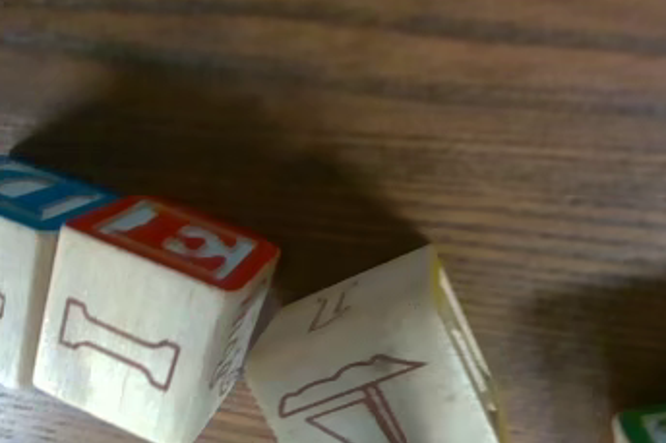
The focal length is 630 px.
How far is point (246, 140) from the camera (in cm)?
11.5
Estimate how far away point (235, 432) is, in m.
0.14
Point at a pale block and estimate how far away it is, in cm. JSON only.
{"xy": [159, 285], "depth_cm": 9.5}
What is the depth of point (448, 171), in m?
0.11
